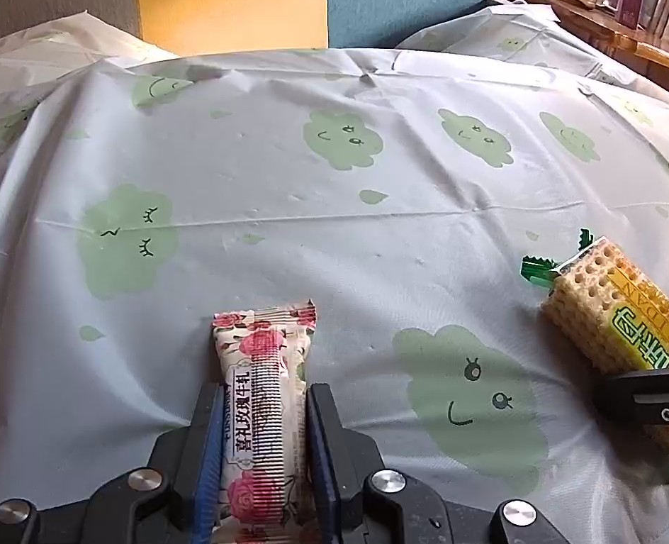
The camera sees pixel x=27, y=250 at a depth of 15 cm.
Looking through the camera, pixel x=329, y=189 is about 20 cm away.
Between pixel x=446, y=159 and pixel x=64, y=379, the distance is 22 cm.
